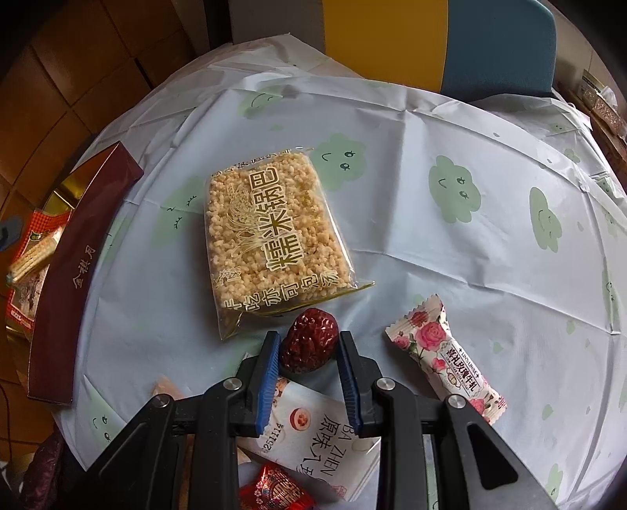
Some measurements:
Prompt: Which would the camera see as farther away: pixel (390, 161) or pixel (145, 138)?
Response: Pixel (145, 138)

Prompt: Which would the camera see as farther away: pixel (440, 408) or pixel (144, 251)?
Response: Pixel (144, 251)

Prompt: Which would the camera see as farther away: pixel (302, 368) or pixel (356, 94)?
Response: Pixel (356, 94)

